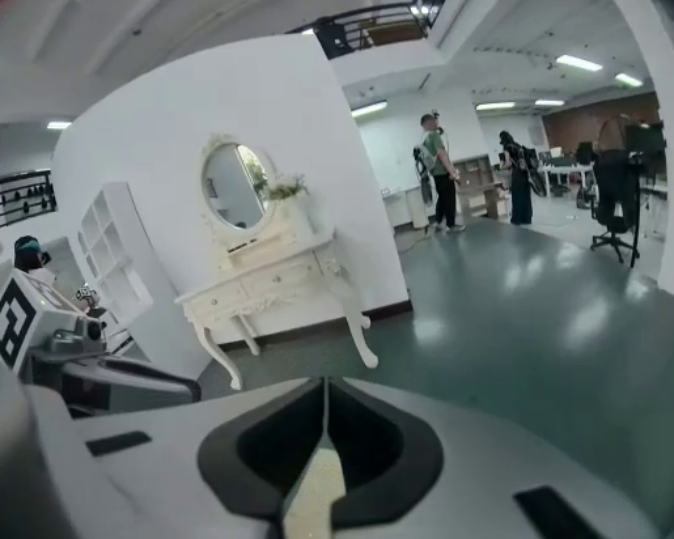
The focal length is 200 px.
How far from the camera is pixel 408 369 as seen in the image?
0.929m

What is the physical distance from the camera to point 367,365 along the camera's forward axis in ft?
3.371

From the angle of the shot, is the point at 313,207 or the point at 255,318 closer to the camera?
the point at 313,207

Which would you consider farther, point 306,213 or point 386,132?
point 386,132

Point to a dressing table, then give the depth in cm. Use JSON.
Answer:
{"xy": [268, 284], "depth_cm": 89.2}

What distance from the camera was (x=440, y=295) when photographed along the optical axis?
1.433 m

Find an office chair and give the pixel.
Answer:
(618, 209)

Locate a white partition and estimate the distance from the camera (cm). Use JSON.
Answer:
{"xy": [153, 162], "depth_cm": 98.9}

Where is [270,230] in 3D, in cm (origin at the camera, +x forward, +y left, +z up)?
(113.4, 39.7, 23.4)

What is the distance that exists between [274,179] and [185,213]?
0.699 m

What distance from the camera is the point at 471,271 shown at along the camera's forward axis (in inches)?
61.88

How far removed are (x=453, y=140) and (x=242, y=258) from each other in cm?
398.3

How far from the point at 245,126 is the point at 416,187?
2.980 meters

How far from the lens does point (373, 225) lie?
45.91 inches

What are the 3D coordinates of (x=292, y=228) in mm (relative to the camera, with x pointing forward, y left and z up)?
(1085, 248, 233)

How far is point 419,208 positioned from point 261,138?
116.62 inches

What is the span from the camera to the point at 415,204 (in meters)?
3.256

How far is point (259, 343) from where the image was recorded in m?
1.577

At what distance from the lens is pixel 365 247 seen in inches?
47.89

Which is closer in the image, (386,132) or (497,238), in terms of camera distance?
(497,238)
